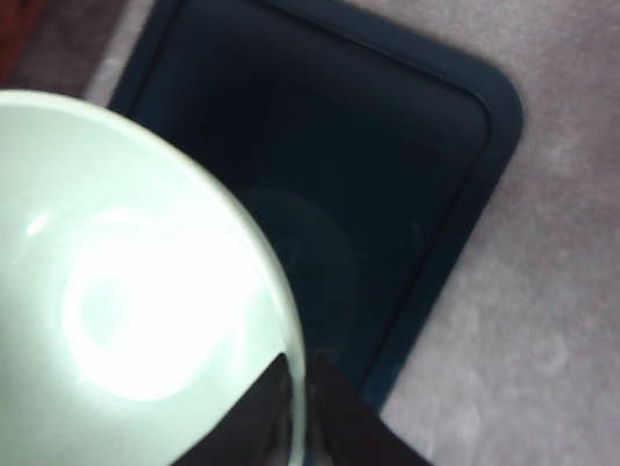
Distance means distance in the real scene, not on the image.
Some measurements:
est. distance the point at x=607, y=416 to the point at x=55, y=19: 0.283 m
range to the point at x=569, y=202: 0.205 m
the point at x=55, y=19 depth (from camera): 0.235 m
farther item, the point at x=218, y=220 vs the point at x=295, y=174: the point at x=295, y=174
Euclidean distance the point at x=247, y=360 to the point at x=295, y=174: 0.091 m
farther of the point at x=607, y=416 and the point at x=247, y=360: the point at x=607, y=416
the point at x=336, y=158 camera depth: 0.214 m
